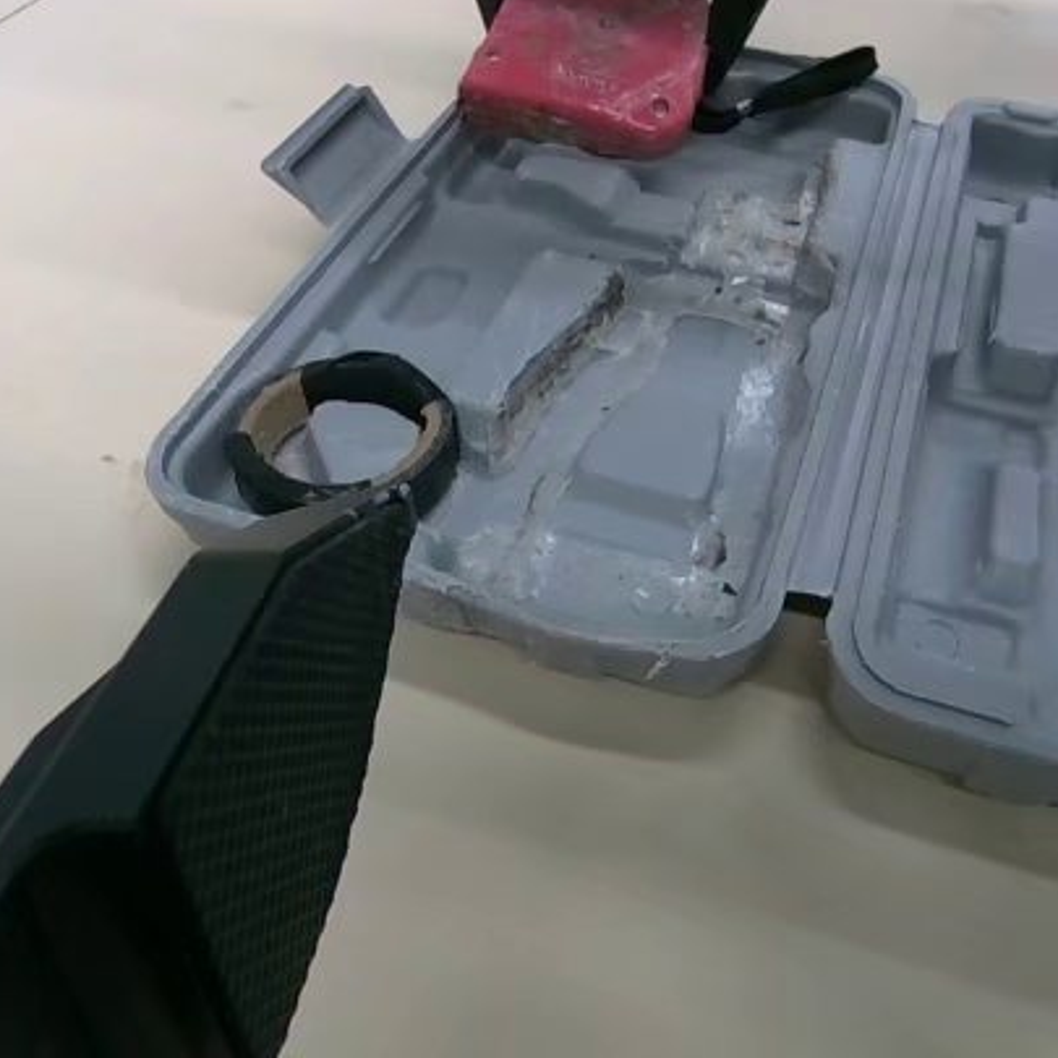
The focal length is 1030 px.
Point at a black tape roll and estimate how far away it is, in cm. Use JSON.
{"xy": [382, 380], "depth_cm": 20.5}
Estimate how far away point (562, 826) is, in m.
0.16
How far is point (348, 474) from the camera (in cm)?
19.3
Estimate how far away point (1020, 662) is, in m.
0.17
